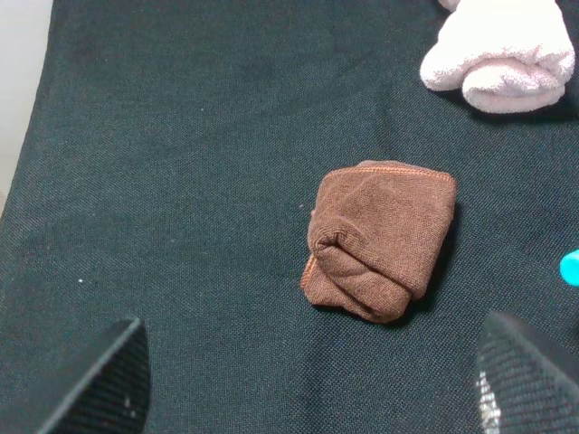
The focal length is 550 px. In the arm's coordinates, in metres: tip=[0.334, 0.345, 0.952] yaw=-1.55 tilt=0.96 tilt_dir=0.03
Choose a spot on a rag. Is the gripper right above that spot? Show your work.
Rag: at (380, 239)
Where the gripper would land: below the image
Offset right in the image ≈ 0.051 m
Offset up in the image ≈ 0.139 m
Image right, in the arm's axes = (cos(yaw), sin(yaw)) = (cos(-1.55), sin(-1.55)) = (0.021, -1.000)
Image up, in the arm's axes = (-sin(yaw), cos(yaw)) = (1.000, 0.021)
Move = offset right * image right + offset up * image up = 0.051 * (0.021, -1.000) + 0.139 * (1.000, 0.021) = (0.140, -0.048) m
Goal = tip + move = (0.334, 0.345) + (0.140, -0.048) = (0.474, 0.297) m
Distance to move = sqrt(0.140^2 + (-0.048)^2) = 0.148 m
Lined up (within 0.02 m)? 0.148 >= 0.02, so no
